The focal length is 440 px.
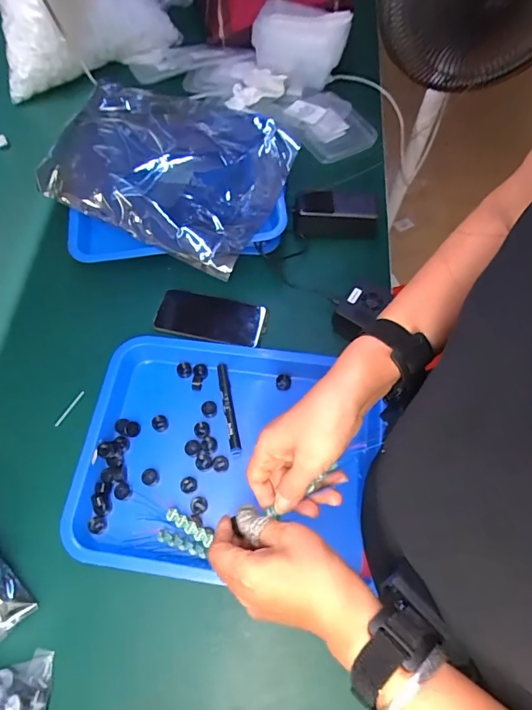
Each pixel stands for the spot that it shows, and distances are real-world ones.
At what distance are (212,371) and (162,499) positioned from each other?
0.615ft

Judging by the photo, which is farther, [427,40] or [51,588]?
[427,40]

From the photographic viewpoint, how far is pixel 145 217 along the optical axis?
659mm

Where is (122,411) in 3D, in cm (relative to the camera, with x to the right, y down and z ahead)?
(-19.6, 7.7, 58.6)

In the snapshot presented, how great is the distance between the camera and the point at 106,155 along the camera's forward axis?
2.270ft

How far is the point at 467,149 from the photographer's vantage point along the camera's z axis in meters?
1.647

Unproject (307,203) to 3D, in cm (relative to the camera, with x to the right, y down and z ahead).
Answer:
(6.4, -23.8, 70.7)

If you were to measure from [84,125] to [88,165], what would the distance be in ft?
0.178

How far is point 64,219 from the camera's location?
66.8 cm

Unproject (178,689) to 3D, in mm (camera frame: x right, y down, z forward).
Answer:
(-105, 402, 506)

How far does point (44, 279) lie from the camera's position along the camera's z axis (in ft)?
2.025

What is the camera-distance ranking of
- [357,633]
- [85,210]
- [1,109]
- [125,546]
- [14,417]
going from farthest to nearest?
1. [1,109]
2. [85,210]
3. [14,417]
4. [125,546]
5. [357,633]

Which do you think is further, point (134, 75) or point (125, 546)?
point (134, 75)

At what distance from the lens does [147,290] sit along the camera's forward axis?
2.180ft

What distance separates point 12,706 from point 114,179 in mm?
659

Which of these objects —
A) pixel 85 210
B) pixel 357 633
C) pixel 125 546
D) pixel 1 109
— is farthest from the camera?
pixel 1 109

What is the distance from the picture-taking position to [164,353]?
62.0 cm

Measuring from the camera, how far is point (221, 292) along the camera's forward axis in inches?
26.40

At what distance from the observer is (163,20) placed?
2.695ft

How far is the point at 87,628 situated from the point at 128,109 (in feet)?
2.368

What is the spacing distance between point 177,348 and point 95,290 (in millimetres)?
157

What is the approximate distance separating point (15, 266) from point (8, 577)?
0.543 meters

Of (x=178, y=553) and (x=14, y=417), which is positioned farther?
(x=14, y=417)
